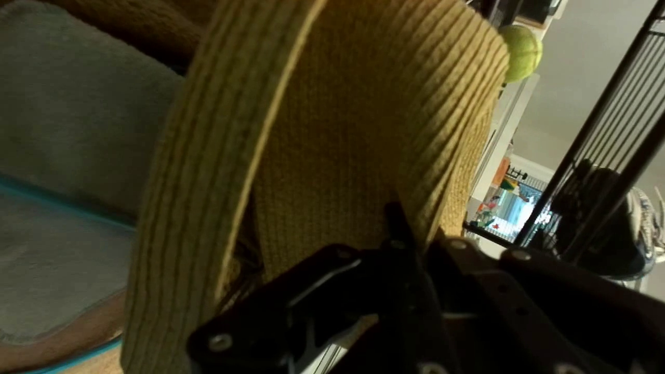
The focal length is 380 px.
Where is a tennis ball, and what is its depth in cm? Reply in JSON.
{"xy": [521, 51], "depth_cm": 41.8}
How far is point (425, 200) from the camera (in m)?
0.128
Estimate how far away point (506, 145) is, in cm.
221.3
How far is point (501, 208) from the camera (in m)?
2.313
